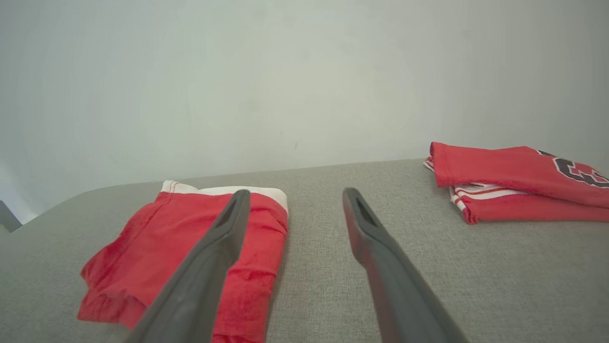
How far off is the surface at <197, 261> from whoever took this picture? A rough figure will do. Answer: approx. 7 cm
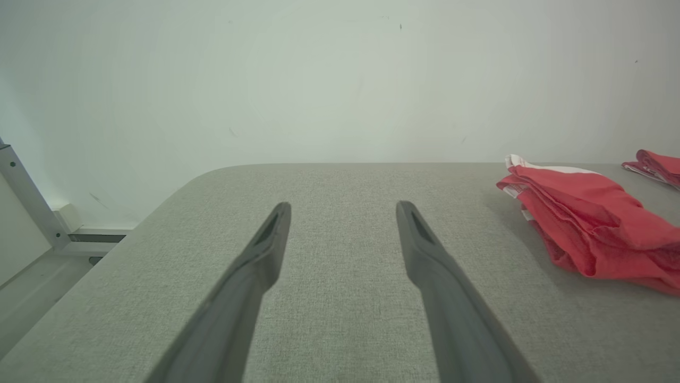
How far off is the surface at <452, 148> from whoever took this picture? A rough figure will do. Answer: approx. 68 cm
